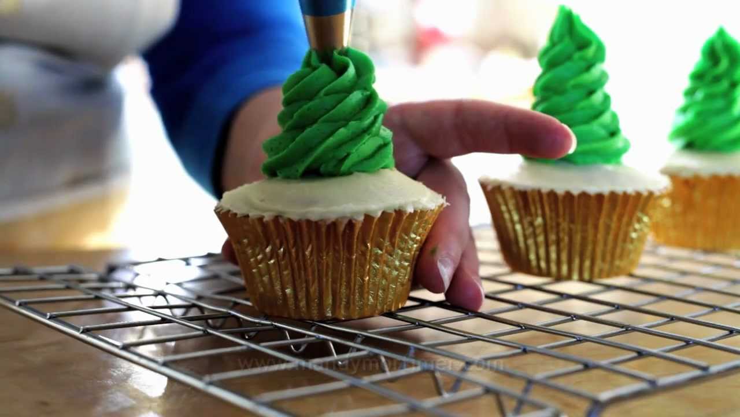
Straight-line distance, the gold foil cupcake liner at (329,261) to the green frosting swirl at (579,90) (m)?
about 0.143 metres
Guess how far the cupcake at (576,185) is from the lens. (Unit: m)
about 0.449 metres
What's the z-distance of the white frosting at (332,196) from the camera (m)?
about 0.360 metres
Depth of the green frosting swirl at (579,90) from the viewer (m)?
about 0.460 metres
